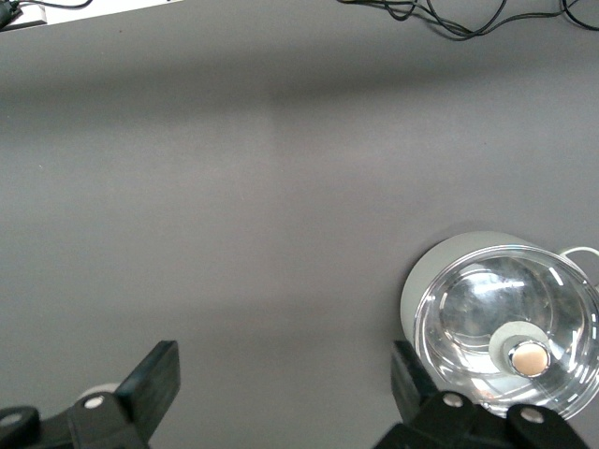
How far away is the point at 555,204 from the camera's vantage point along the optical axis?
571mm

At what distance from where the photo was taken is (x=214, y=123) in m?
0.63

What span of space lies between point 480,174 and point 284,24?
406 millimetres

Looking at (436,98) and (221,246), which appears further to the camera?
(221,246)

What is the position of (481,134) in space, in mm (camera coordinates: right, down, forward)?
(287, -147, 576)

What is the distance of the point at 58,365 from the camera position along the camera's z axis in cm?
71.9

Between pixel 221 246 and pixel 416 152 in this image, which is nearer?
pixel 416 152

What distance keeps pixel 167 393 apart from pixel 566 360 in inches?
22.20

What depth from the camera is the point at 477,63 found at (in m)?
0.57

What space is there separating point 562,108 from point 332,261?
43.3 cm

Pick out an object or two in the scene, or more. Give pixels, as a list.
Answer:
- silver pot (506, 323)

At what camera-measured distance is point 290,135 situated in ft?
2.02

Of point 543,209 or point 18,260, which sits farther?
point 18,260

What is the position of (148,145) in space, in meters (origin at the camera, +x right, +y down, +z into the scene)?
(-0.277, -0.145, 0.650)

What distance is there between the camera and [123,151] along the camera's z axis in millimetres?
657

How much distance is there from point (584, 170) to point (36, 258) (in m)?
0.98

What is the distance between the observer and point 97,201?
26.54 inches

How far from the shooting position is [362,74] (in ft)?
1.94
